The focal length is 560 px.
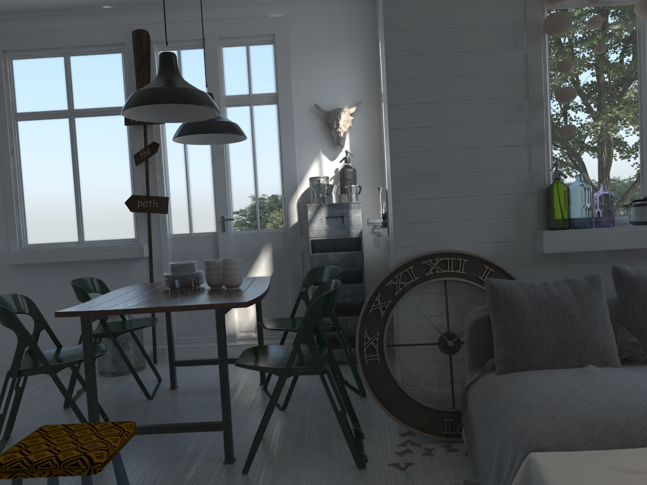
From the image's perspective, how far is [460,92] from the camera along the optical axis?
3458 mm

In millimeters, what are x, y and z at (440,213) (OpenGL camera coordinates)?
(733, 247, -3502)

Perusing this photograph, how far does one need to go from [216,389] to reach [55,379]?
1.54 m

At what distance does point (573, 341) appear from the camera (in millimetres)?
2835

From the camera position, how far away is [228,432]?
319 cm

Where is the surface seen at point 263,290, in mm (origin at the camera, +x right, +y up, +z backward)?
(-395, -253, -3706)

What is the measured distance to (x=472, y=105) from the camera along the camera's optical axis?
3.46m

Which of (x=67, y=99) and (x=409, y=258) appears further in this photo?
(x=67, y=99)

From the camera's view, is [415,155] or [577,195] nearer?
[415,155]

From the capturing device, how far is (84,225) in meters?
5.98

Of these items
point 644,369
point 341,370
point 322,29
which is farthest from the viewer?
point 322,29

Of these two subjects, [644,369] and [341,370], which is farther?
[341,370]

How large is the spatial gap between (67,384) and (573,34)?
4.93 m

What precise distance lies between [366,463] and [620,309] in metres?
1.63

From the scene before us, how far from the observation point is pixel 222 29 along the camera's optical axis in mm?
5758

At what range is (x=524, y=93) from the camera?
345 cm

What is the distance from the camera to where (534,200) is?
3.48 metres

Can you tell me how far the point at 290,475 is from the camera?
9.89 feet

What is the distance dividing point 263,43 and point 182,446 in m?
4.12

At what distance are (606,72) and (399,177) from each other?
146 cm

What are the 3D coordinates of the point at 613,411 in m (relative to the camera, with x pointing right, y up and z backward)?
(1.18, -0.65, -2.28)

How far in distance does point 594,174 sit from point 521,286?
3.54 ft

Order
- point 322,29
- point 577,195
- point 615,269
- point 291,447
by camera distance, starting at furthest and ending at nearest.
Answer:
point 577,195 > point 322,29 > point 291,447 > point 615,269
